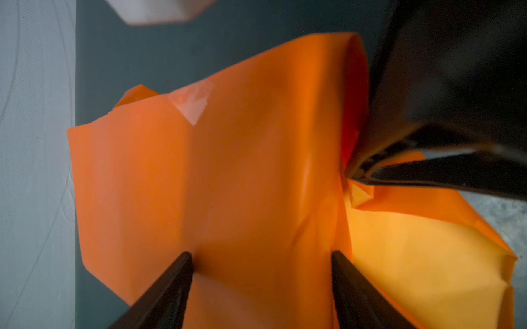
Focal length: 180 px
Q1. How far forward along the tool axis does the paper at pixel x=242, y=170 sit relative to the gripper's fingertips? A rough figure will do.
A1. 1 centimetre

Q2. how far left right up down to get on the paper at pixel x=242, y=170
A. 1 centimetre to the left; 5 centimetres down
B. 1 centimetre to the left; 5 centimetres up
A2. B

